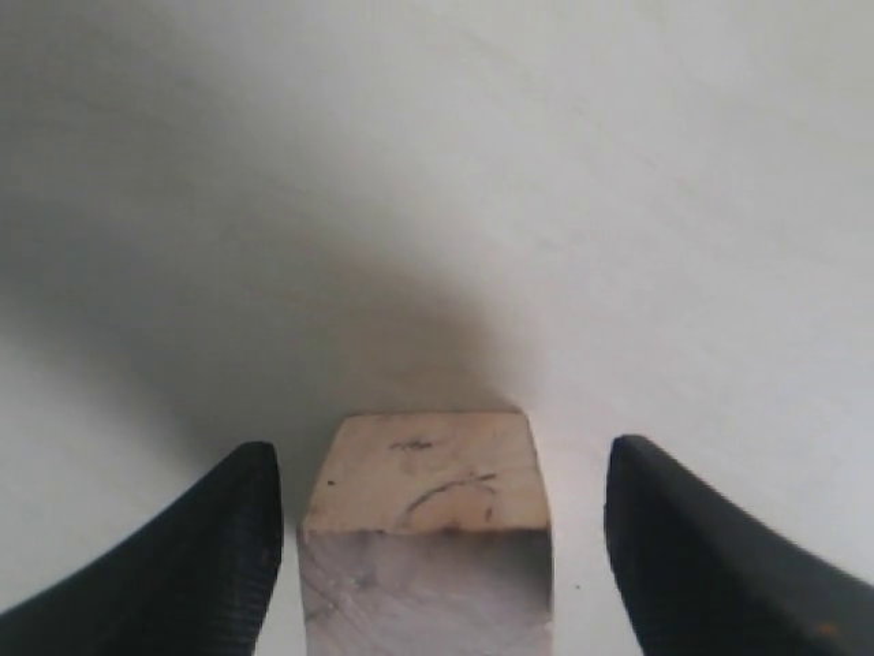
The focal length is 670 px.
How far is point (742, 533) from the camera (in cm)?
8.4
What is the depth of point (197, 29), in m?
0.12
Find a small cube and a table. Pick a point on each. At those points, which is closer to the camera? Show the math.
Small cube: pixel (426, 513), depth ≈ 10.6 cm
Table: pixel (615, 205), depth ≈ 12.8 cm
Comparison: 10.6 < 12.8
Answer: small cube
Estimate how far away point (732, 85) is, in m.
0.12
